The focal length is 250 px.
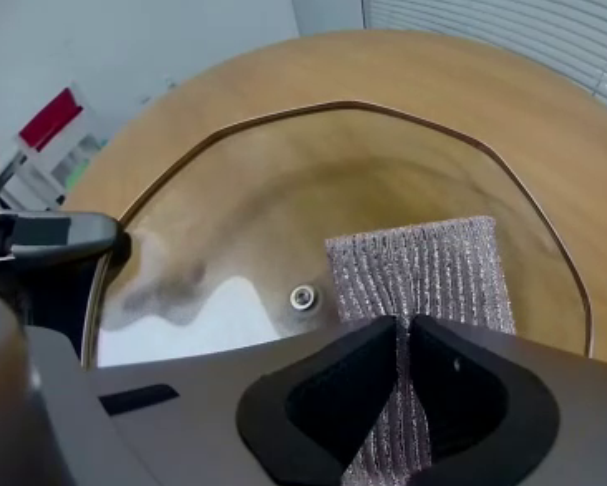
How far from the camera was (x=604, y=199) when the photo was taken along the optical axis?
0.12 metres

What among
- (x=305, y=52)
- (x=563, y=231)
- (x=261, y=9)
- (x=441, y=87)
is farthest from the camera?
(x=261, y=9)

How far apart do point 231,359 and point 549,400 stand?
90 millimetres

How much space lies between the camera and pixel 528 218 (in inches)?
6.05

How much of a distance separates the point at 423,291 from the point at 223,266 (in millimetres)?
175

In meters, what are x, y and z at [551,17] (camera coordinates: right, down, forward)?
(0.404, -0.406, 0.182)

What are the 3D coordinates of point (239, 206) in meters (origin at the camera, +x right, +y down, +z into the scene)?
(-0.065, -0.035, 0.265)

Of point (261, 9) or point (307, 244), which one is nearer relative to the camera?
point (307, 244)

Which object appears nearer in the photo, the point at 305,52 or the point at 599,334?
the point at 599,334

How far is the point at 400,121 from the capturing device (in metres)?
0.26

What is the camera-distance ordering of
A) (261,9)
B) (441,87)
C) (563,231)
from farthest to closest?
1. (261,9)
2. (441,87)
3. (563,231)

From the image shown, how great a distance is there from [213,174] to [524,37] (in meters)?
0.62

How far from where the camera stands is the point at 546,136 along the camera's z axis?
0.586 feet

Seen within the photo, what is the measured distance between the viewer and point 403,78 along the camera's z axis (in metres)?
0.31

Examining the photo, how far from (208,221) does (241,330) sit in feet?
0.39

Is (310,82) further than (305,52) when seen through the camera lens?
No

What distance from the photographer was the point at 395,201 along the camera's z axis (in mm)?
208

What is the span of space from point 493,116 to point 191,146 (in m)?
0.41

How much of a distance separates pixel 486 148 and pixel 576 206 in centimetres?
11.3

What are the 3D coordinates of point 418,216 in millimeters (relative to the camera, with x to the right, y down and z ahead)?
(95, -21, 194)

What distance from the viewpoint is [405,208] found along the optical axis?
202 millimetres

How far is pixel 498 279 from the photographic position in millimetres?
103

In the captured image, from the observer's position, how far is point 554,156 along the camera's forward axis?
0.17 m
